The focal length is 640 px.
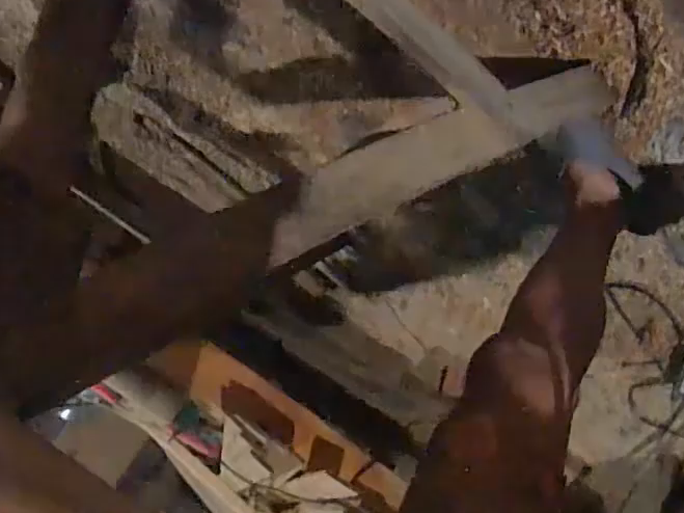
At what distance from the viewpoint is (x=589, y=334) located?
28.23 inches

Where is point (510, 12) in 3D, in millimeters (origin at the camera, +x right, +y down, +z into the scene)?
(246, -343, 826)

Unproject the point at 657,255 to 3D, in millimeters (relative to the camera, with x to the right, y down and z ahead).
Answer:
(549, -28, 1012)

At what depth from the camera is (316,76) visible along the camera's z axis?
1152 millimetres

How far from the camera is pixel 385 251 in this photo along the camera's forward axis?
139.7cm

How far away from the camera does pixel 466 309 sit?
1.521m

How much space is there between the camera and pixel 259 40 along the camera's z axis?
1.119m

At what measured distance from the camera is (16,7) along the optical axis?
135.5 cm

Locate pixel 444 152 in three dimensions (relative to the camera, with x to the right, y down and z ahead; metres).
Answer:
(0.098, -0.099, 0.592)

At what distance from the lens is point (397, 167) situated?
22.03 inches

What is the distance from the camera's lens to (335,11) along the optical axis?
101.6 cm

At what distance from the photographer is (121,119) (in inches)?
61.86
